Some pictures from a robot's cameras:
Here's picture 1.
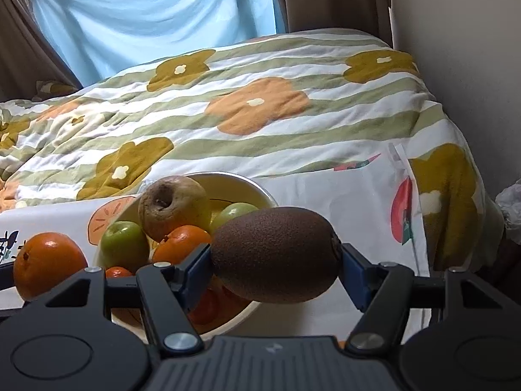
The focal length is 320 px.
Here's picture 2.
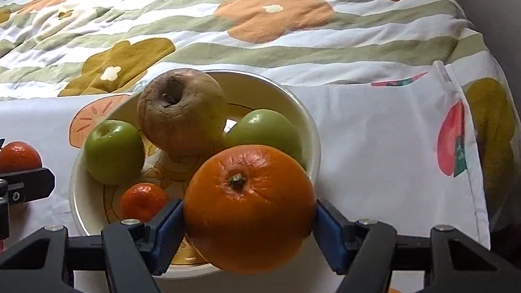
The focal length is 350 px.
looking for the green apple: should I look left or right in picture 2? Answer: left
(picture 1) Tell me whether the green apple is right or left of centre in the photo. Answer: left
